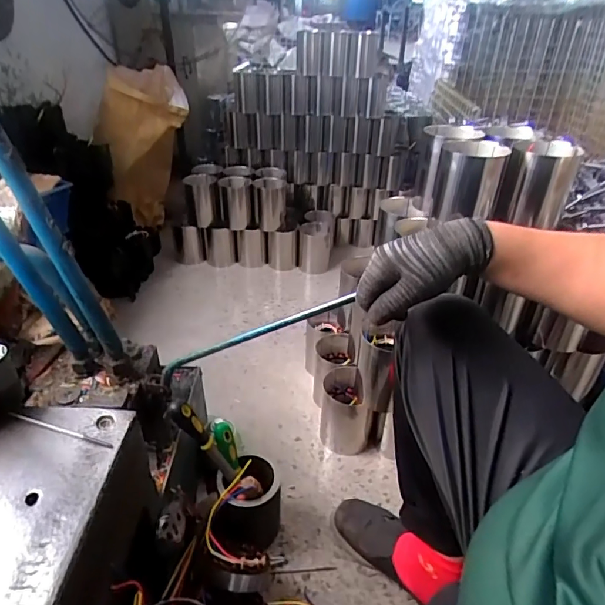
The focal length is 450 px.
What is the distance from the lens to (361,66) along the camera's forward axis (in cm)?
159.2

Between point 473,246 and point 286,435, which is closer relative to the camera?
point 473,246

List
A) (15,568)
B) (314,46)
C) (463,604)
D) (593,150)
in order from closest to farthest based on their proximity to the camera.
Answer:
(463,604) → (15,568) → (314,46) → (593,150)

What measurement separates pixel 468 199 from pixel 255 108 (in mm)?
1185

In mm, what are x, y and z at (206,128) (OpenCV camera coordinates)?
(-481, -869, 2273)

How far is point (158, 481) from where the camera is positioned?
660 millimetres

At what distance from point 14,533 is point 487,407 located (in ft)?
1.635

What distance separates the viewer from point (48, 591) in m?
0.371

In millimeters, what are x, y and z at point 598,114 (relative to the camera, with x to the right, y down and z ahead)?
(1378, -877, 2115)

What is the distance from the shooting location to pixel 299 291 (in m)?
1.630

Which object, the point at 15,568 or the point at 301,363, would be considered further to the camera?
the point at 301,363

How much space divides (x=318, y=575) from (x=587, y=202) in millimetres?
1386

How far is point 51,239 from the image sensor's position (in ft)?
1.857

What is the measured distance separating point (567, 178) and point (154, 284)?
1310 millimetres

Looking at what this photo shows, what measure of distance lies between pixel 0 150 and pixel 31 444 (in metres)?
0.325

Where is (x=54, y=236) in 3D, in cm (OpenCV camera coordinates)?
(-30.9, -8.2, 56.4)

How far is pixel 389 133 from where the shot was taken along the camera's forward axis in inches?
68.08

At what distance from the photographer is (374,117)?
65.11 inches

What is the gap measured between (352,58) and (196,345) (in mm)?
1129

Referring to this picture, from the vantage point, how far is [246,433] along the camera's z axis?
1.060 metres

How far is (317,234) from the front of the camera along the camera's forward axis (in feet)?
5.606

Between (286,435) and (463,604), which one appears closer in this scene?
(463,604)

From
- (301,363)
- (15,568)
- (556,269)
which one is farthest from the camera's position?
(301,363)
